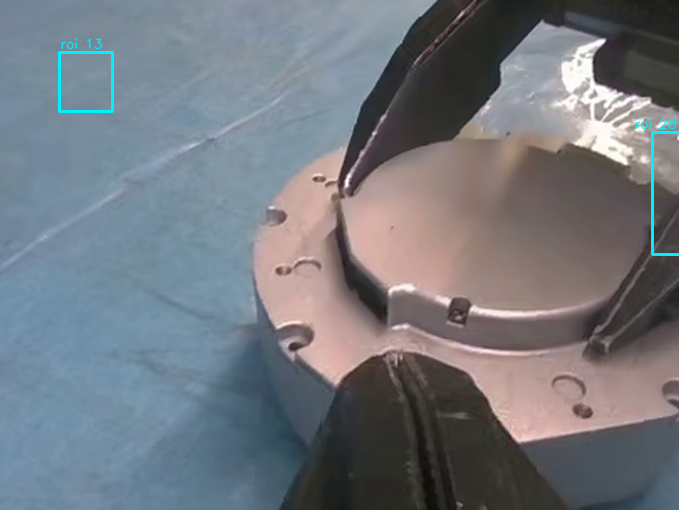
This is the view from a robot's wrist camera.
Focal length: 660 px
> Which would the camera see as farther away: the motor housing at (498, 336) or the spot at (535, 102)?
The spot at (535, 102)
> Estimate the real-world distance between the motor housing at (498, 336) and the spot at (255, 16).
29.5 cm
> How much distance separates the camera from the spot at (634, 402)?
10.5 cm
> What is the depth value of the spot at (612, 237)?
12.5 cm
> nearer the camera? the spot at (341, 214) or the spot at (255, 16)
The spot at (341, 214)
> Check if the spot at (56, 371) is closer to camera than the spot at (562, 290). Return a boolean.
False
